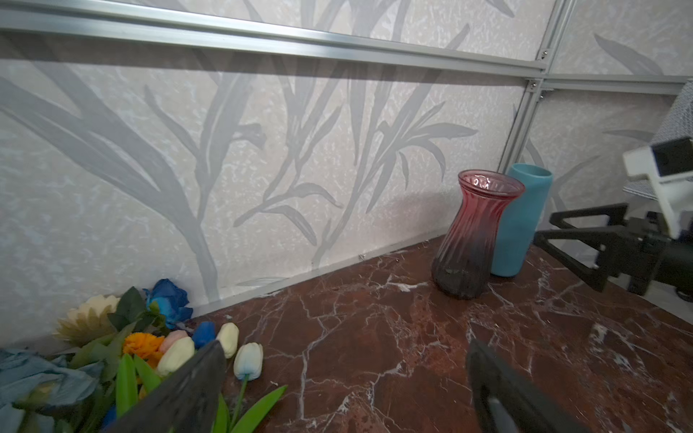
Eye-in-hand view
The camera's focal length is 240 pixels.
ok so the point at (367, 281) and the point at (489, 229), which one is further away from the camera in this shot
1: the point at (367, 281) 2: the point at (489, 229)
1: the point at (367, 281)
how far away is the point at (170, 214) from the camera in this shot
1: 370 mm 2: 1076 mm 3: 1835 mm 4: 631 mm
1: 370 mm
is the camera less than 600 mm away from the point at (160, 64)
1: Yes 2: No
1: Yes
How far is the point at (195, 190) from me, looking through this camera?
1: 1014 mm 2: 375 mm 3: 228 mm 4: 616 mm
2: 375 mm
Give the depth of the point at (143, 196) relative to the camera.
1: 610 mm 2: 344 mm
2: 344 mm
